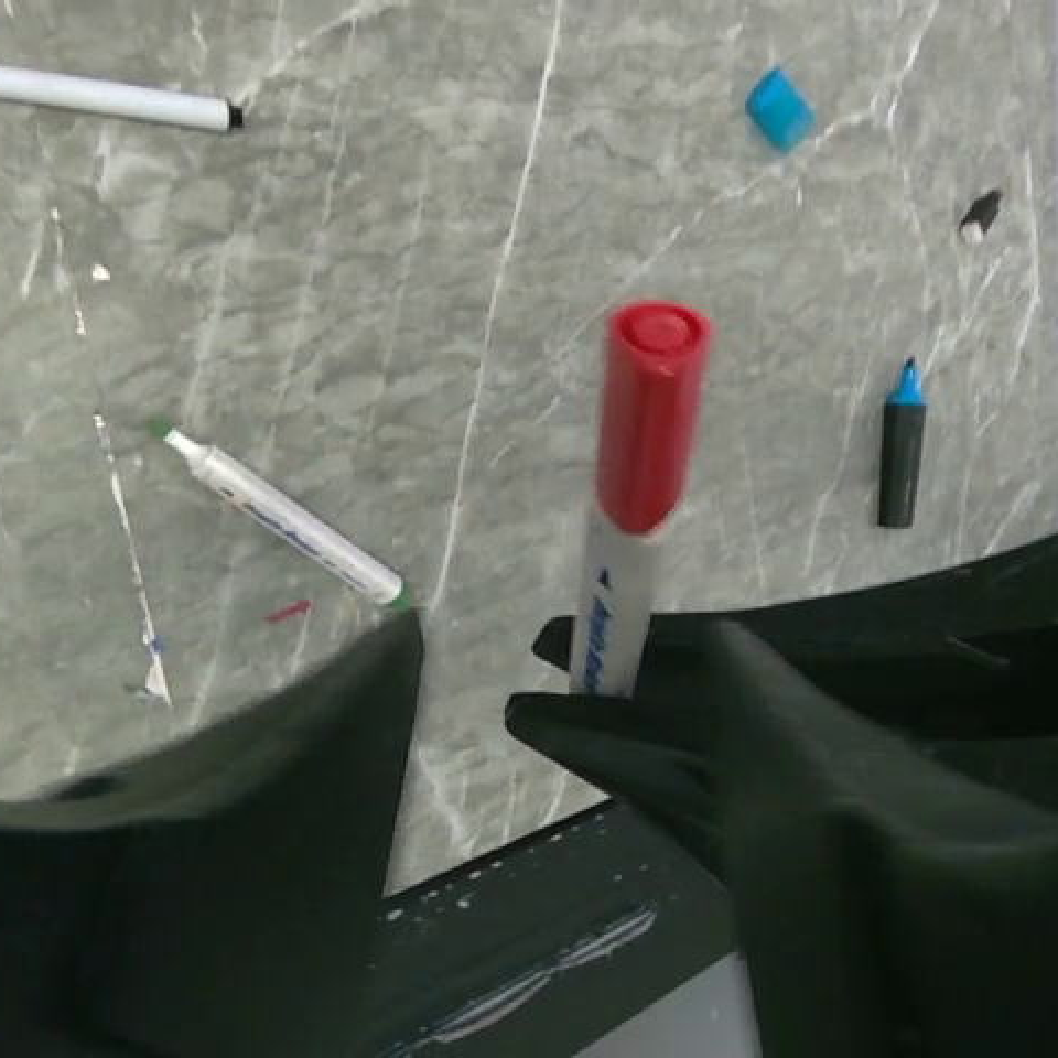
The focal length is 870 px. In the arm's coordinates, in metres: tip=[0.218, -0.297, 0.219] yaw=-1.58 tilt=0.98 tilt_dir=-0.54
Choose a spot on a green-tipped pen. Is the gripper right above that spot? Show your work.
Green-tipped pen: pixel (285, 519)
Going straight down, the gripper lands at: (566, 637)
Error right in the picture ≈ 0.012 m, after correcting for the viewing angle (in raw pixels, the point is left of the landing spot)
Error up in the picture ≈ 0.009 m
Picture right, in the arm's axes = (cos(yaw), sin(yaw)) = (cos(-1.58), sin(-1.58)) = (-0.009, -1.000)
Picture up, in the arm's axes = (-sin(yaw), cos(yaw)) = (1.000, -0.009)
Move = error right × picture right + error up × picture up = 0.012 × (-0.009, -1.000) + 0.009 × (1.000, -0.009) = (0.009, -0.012) m
New position = tip + move = (0.218, -0.297) + (0.009, -0.012) = (0.227, -0.309) m
Length of the move = √(0.009² + (-0.012)²) = 0.015 m
Lined up (within 0.02 m)? 0.015 < 0.02, so yes
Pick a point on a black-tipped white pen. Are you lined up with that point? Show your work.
Black-tipped white pen: pixel (87, 93)
Going straight down, the gripper lands at: (566, 637)
Error right in the picture ≈ -0.048 m
Error up in the picture ≈ 0.145 m
Picture right, in the arm's axes = (cos(yaw), sin(yaw)) = (cos(-1.58), sin(-1.58)) = (-0.009, -1.000)
Picture up, in the arm's axes = (-sin(yaw), cos(yaw)) = (1.000, -0.009)
Move = error right × picture right + error up × picture up = -0.048 × (-0.009, -1.000) + 0.145 × (1.000, -0.009) = (0.145, 0.047) m
New position = tip + move = (0.218, -0.297) + (0.145, 0.047) = (0.363, -0.250) m
Length of the move = √(0.145² + 0.047²) = 0.152 m
Lined up (within 0.02 m)? 0.152 ≥ 0.02, so no
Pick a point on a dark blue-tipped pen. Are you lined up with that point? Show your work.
Dark blue-tipped pen: pixel (902, 441)
Going straight down, the gripper lands at: (566, 637)
Error right in the picture ≈ 0.356 m
Error up in the picture ≈ 0.047 m
Picture right, in the arm's axes = (cos(yaw), sin(yaw)) = (cos(-1.58), sin(-1.58)) = (-0.009, -1.000)
Picture up, in the arm's axes = (-sin(yaw), cos(yaw)) = (1.000, -0.009)
Move = error right × picture right + error up × picture up = 0.356 × (-0.009, -1.000) + 0.047 × (1.000, -0.009) = (0.044, -0.356) m
New position = tip + move = (0.218, -0.297) + (0.044, -0.356) = (0.262, -0.653) m
Length of the move = √(0.044² + (-0.356)²) = 0.359 m
Lined up (within 0.02 m)? 0.359 ≥ 0.02, so no
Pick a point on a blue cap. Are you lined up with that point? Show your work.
Blue cap: pixel (781, 106)
Going straight down, the gripper lands at: (566, 637)
Error right in the picture ≈ 0.246 m
Error up in the picture ≈ 0.207 m
Picture right, in the arm's axes = (cos(yaw), sin(yaw)) = (cos(-1.58), sin(-1.58)) = (-0.009, -1.000)
Picture up, in the arm's axes = (-sin(yaw), cos(yaw)) = (1.000, -0.009)
Move = error right × picture right + error up × picture up = 0.246 × (-0.009, -1.000) + 0.207 × (1.000, -0.009) = (0.205, -0.248) m
New position = tip + move = (0.218, -0.297) + (0.205, -0.248) = (0.423, -0.545) m
Length of the move = √(0.205² + (-0.248)²) = 0.322 m
Lined up (within 0.02 m)? 0.322 ≥ 0.02, so no
